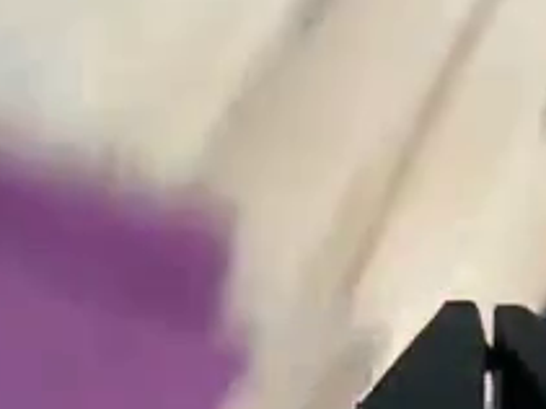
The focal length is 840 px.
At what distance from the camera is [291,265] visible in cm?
23.4

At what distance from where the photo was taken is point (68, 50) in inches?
7.85

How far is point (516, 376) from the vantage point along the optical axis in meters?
0.09

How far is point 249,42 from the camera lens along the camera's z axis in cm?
21.9

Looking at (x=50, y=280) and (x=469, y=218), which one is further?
(x=469, y=218)

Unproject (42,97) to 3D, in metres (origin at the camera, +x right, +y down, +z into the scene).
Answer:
(-0.050, -0.024, 0.198)

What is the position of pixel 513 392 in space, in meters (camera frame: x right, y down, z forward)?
(0.026, 0.020, 0.086)

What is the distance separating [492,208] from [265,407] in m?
0.10

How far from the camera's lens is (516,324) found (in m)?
0.09

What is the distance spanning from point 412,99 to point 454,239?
4.7cm

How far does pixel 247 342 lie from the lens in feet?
0.76

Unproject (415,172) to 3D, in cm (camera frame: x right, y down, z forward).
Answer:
(4.3, -1.0, 25.0)

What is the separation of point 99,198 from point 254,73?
0.05 meters

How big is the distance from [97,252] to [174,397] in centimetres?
4.4

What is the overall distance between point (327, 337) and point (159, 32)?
0.10 metres

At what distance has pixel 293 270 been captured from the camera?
235 mm

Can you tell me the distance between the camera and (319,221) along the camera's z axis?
0.775 feet

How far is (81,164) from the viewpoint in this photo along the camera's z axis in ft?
0.67

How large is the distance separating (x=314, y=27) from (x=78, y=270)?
0.284ft

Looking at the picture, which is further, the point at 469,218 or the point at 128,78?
the point at 469,218
